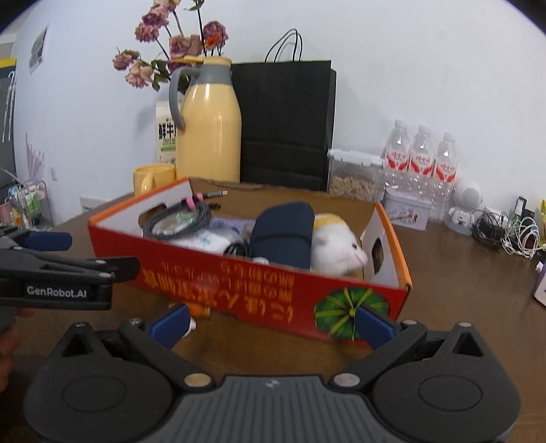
(1) Need depth of the white plush toy @ (338,249) from the camera.
[A] 243 millimetres
[B] 426 millimetres
Solution: A
(2) Need depth of the red cardboard box @ (239,283) from the camera.
[A] 383 millimetres
[B] 199 millimetres
[C] 738 millimetres
Solution: B
(3) Need depth of the navy pouch @ (283,235) from the camera.
[A] 248 millimetres
[B] 126 millimetres
Solution: A
(4) Need depth of pixel (169,219) from the camera.
[A] 628 millimetres
[B] 315 millimetres
Solution: B
(5) Need depth of pixel (269,64) from the camera.
[A] 470 millimetres
[B] 670 millimetres
[C] 329 millimetres
Solution: A
(6) Need depth of pixel (403,138) from the camera.
[A] 723 millimetres
[B] 1045 millimetres
[C] 1510 millimetres
[D] 500 millimetres
Solution: D
(7) Say the depth of pixel (412,245).
[A] 777 millimetres
[B] 210 millimetres
[C] 404 millimetres
Solution: C
